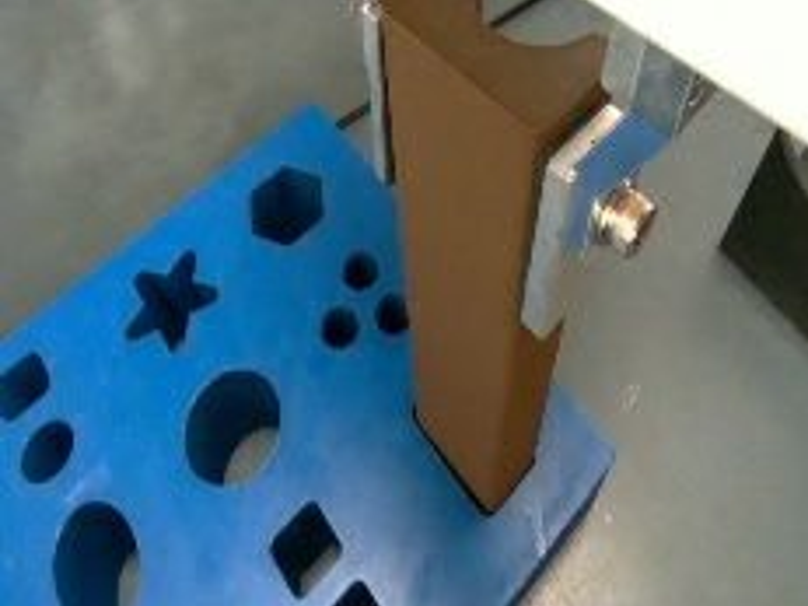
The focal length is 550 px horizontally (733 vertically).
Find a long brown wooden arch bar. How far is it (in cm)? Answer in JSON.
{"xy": [477, 117], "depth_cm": 11.7}
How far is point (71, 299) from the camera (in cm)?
27.3
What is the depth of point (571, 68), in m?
0.116
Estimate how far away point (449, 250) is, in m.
0.151
